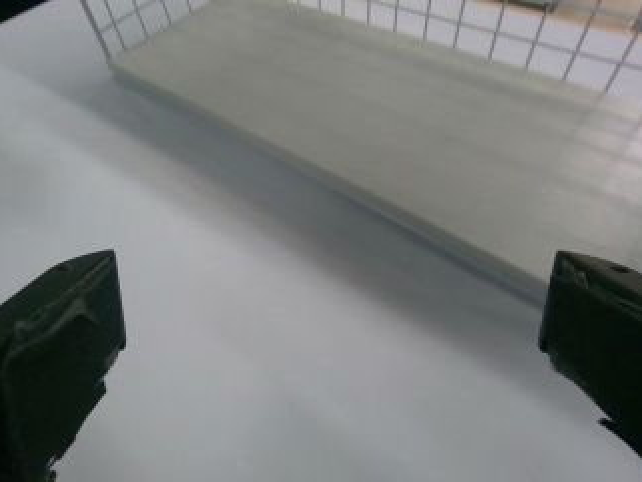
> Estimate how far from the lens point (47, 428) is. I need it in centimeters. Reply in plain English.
It's about 6.3 cm away.
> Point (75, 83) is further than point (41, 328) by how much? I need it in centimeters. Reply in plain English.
Estimated 29.3 cm.
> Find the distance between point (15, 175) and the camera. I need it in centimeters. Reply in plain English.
Point (15, 175) sits about 29.1 cm away.
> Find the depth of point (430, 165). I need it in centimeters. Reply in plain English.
25.0 cm, roughly.
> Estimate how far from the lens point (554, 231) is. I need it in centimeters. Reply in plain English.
About 21.9 cm from the camera.
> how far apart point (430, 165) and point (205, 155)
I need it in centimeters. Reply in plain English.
I get 14.6 cm.
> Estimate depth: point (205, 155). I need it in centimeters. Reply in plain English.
Depth: 29.0 cm.
